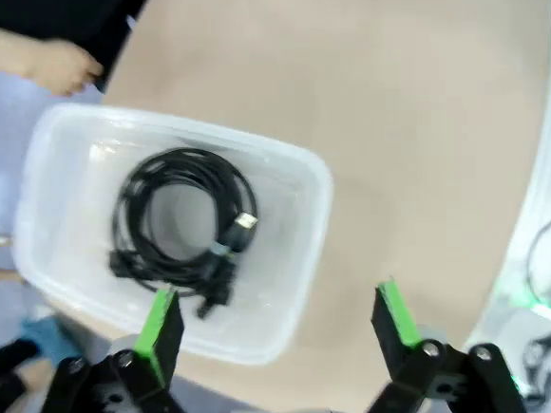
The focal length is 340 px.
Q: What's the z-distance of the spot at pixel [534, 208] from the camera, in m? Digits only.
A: 0.526
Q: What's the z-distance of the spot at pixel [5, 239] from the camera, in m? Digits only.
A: 1.156
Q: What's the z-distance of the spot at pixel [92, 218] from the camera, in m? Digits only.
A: 0.418
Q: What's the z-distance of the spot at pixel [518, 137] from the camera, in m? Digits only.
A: 0.386
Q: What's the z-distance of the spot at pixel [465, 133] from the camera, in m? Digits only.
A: 0.392
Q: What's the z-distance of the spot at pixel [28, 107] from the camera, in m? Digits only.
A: 1.396
